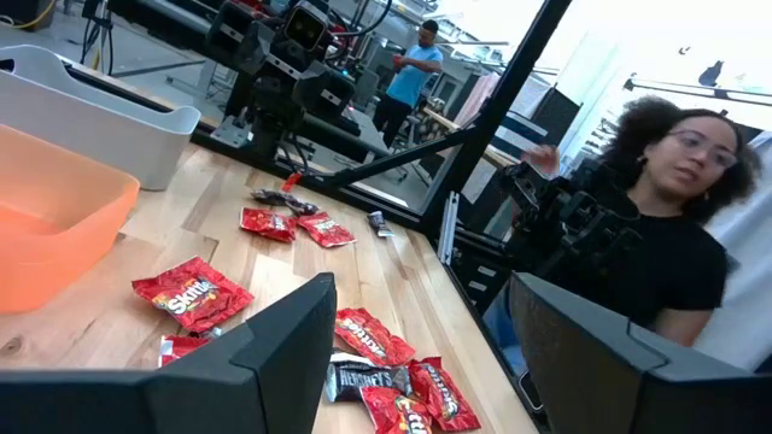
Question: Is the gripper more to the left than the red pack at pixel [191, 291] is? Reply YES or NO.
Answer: NO

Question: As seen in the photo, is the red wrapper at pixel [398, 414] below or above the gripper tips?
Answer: below

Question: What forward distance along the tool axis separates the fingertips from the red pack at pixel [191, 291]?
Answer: 190 mm

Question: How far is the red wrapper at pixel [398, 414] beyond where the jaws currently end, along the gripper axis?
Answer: 143 mm

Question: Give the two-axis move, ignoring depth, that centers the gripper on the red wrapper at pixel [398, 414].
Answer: left: 3 mm and down: 196 mm

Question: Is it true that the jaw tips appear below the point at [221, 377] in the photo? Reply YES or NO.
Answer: NO

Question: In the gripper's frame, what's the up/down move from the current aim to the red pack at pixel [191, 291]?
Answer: down: 112 mm

